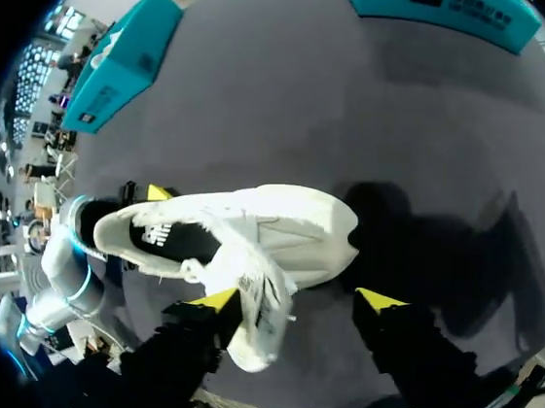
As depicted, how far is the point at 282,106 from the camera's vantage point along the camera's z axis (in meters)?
0.227

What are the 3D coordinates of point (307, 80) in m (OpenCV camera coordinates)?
(0.038, -0.154, 0.217)

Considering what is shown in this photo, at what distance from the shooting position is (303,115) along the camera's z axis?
0.715 feet

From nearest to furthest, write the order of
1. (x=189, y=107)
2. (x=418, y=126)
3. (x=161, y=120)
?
(x=418, y=126) < (x=189, y=107) < (x=161, y=120)

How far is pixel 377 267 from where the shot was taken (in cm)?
18.6

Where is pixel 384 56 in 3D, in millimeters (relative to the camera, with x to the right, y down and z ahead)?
(135, -195, 183)

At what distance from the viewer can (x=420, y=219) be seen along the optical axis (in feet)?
0.563

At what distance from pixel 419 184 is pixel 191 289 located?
32.6 cm

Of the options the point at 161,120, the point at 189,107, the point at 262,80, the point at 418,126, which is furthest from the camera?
the point at 161,120

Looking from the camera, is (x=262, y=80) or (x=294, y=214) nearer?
(x=294, y=214)

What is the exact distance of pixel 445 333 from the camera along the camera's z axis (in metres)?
0.146

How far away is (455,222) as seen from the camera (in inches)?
6.11

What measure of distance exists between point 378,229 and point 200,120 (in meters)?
0.272

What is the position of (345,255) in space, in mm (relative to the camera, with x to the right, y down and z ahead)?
(57, 41, 148)

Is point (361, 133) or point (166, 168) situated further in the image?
point (166, 168)

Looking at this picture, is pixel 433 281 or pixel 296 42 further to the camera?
pixel 296 42

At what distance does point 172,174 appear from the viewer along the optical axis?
0.931ft

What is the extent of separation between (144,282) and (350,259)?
36.1cm

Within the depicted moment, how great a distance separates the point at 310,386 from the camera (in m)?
0.202

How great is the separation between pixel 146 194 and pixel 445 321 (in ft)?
1.401

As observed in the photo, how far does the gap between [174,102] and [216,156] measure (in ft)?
0.515

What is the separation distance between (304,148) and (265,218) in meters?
0.103

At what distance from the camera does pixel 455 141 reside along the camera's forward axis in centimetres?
15.5
